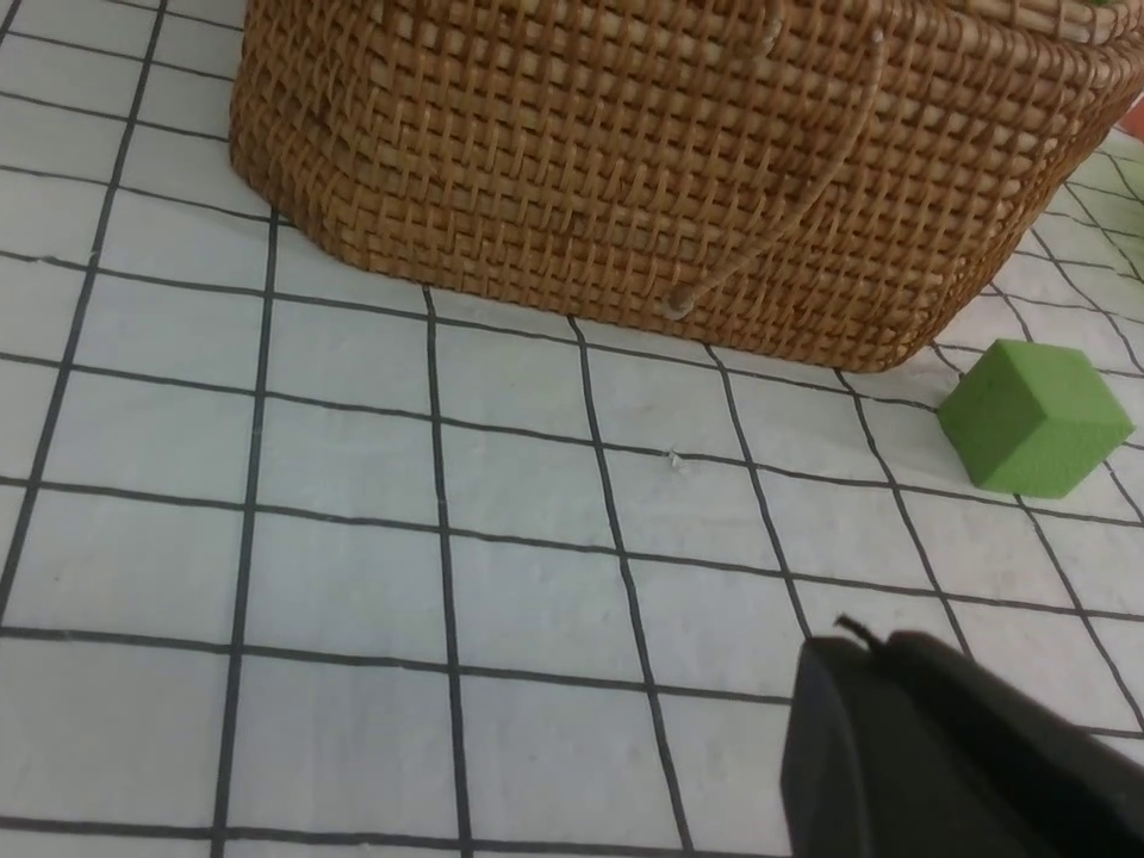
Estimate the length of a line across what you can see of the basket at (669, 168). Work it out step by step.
Actual size ≈ 24.1 cm
Opposite edges: (250, 185), (1057, 185)
Apparent size = 1057 − 250 = 807 px
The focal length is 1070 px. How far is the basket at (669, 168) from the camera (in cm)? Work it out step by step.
Distance from the camera = focal length × actual size / apparent size = 1070 × 24.1 / 807 = 32.0 cm
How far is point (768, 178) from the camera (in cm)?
30.0
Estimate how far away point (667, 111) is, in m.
0.285
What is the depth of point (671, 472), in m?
0.299
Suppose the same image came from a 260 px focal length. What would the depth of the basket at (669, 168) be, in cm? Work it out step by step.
Distance from the camera = focal length × actual size / apparent size = 260 × 24.1 / 807 = 7.8 cm
